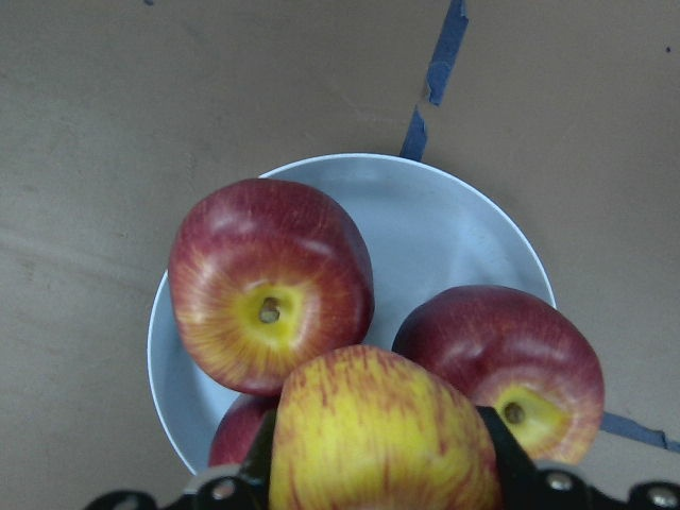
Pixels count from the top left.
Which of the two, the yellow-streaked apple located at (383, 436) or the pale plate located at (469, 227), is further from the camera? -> The pale plate
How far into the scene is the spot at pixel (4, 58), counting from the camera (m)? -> 0.21 m
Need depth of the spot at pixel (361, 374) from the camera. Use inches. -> 5 in
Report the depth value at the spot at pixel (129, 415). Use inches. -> 10 in
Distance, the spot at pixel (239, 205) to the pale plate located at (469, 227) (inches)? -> 4 in
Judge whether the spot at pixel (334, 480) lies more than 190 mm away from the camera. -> No
